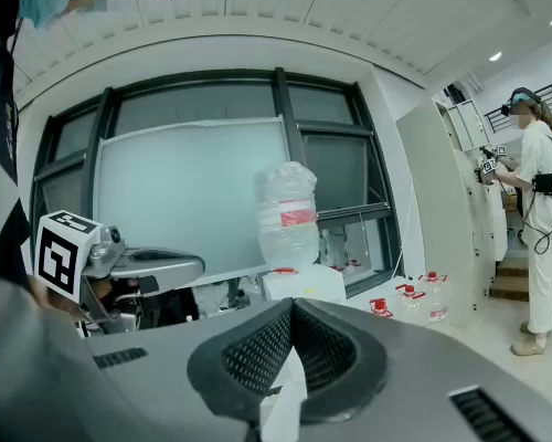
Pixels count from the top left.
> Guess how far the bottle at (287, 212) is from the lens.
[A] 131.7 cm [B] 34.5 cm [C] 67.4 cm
C
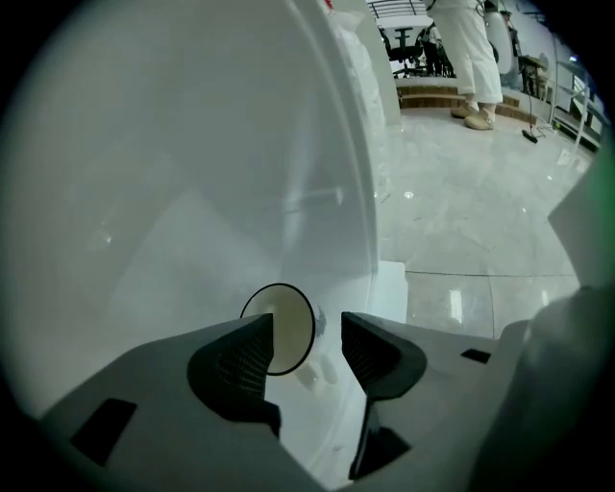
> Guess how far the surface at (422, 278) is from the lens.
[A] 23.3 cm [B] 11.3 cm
A
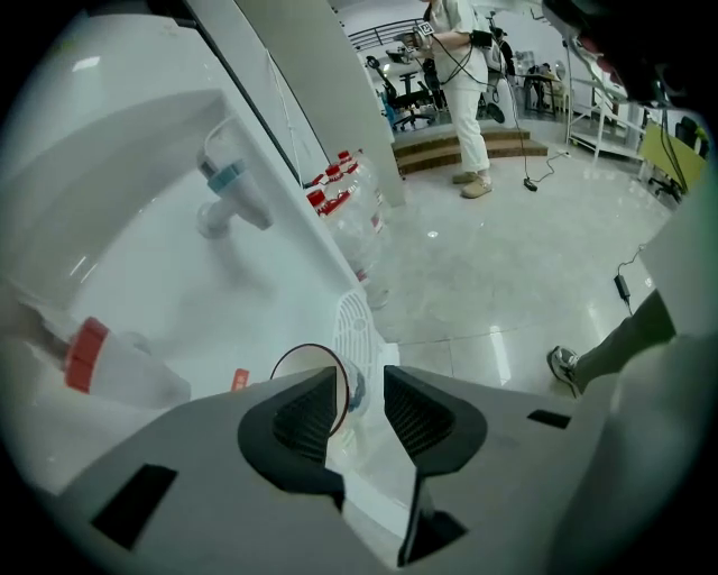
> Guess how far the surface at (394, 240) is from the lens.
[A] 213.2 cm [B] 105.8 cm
B
